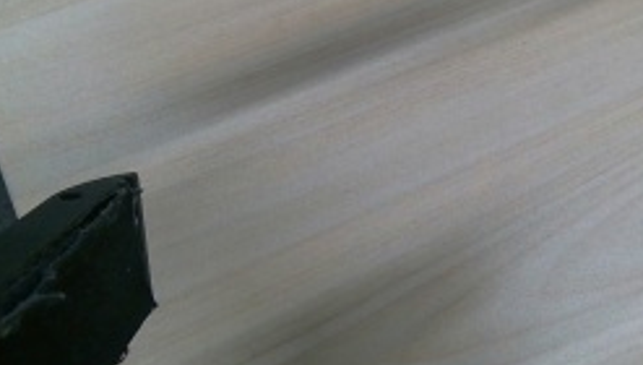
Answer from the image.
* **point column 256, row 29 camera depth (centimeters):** 15.5
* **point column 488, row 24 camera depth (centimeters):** 15.6
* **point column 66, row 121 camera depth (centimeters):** 15.1
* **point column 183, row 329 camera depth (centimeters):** 14.3
